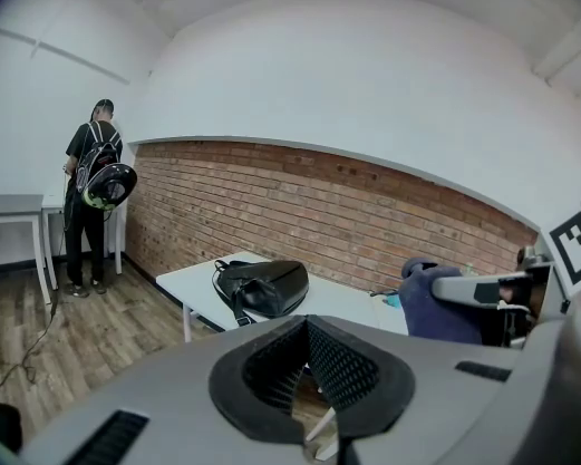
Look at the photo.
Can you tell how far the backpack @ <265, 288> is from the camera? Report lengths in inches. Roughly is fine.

19 in

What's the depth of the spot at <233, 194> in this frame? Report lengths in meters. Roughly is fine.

1.10 m

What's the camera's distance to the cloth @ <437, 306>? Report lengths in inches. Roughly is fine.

6 in

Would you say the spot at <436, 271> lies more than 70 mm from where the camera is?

yes

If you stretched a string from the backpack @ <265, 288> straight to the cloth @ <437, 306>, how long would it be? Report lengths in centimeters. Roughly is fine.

43 cm

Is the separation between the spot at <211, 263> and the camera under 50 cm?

no

